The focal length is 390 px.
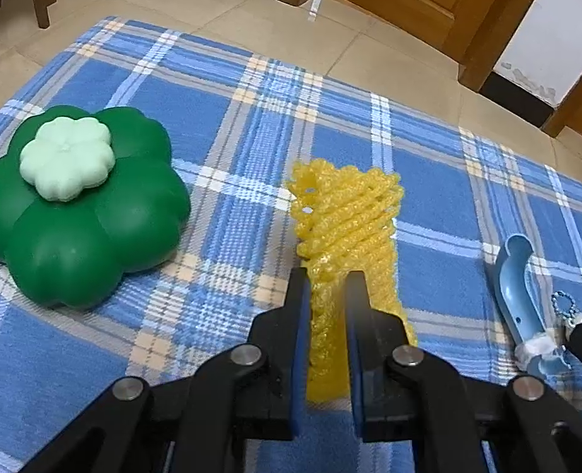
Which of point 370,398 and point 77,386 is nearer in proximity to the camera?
point 370,398

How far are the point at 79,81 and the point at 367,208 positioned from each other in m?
0.18

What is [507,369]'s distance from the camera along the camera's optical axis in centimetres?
15.4

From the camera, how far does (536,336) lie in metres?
0.15

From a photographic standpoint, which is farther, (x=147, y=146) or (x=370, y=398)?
(x=147, y=146)

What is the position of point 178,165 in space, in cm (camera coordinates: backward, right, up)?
(-17.7, -5.4, 3.2)

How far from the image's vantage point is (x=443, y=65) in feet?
4.90

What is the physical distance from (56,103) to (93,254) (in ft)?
0.38

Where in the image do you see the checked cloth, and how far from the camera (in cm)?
(224, 117), 20.1 cm

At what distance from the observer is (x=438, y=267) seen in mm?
178

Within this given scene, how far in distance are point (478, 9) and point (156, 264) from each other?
5.784 feet

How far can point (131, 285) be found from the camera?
140 millimetres

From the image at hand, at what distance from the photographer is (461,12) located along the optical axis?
1390 millimetres

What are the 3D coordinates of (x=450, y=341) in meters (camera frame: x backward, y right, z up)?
(-0.157, 0.069, -0.048)

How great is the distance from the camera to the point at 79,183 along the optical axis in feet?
0.39

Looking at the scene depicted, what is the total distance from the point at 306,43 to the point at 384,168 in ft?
4.26

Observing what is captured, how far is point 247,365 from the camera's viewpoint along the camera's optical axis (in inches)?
2.97
